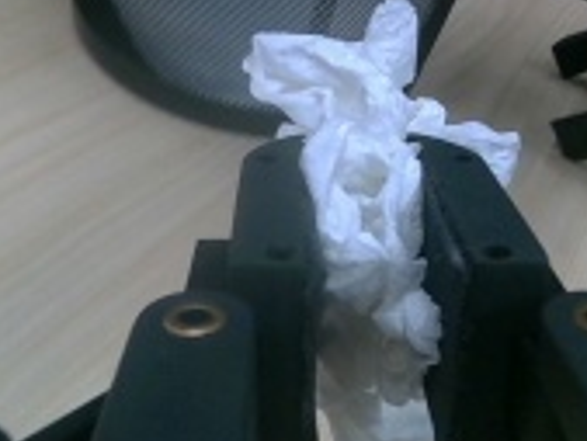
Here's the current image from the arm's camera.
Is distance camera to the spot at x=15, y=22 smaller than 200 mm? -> No.
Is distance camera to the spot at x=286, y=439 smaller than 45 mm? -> No.
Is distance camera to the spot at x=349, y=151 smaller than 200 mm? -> Yes.
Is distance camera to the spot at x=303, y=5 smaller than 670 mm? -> Yes.
